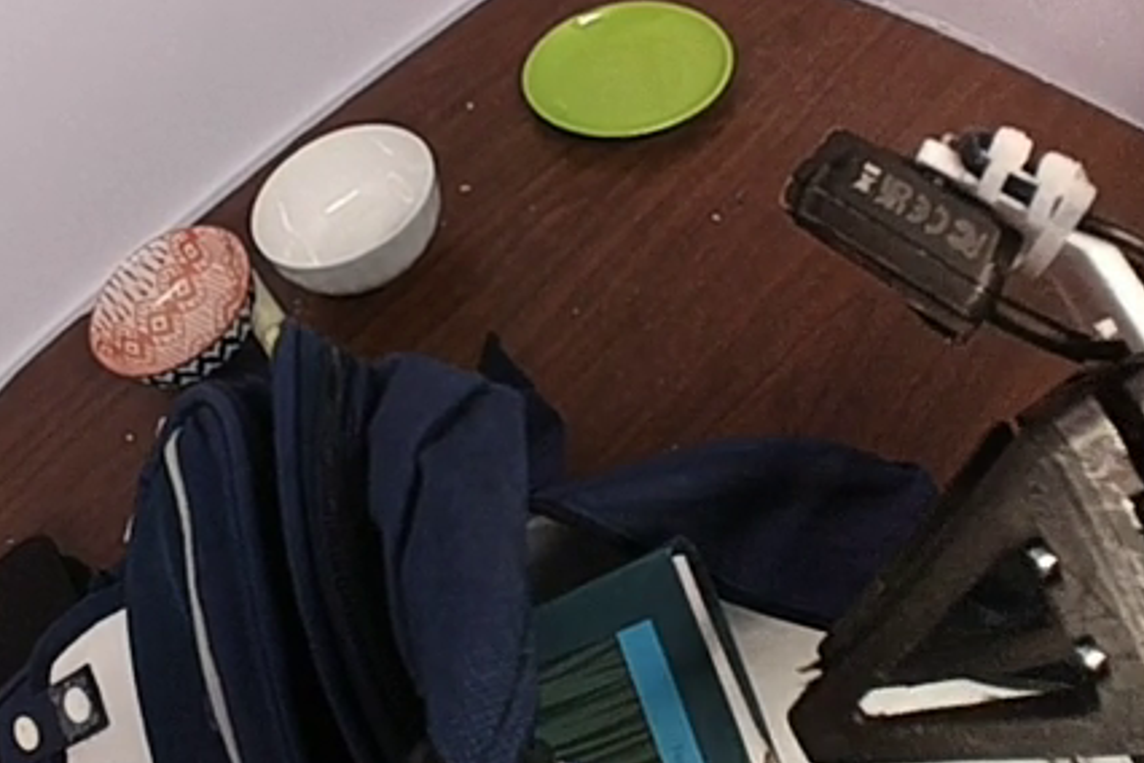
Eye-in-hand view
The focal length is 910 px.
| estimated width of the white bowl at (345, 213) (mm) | 114 |
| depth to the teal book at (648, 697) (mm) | 229 |
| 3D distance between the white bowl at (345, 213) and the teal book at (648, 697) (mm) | 411 |
